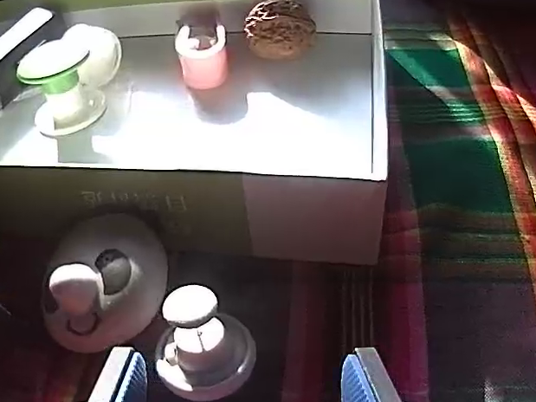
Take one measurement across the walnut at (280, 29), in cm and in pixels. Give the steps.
Actual span ≈ 3.2 cm
Edges: (244, 29), (315, 29)
Span in pixels = 315 - 244 = 71 px
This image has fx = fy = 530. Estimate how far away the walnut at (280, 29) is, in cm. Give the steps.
Distance = focal length * actual span / span in pixels = 530 * 3.2 / 71 = 23.9 cm
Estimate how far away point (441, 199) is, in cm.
17.5
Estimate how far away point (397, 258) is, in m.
0.161
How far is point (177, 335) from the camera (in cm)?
13.0
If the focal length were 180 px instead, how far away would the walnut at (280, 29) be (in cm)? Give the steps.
Distance = focal length * actual span / span in pixels = 180 * 3.2 / 71 = 8.1 cm
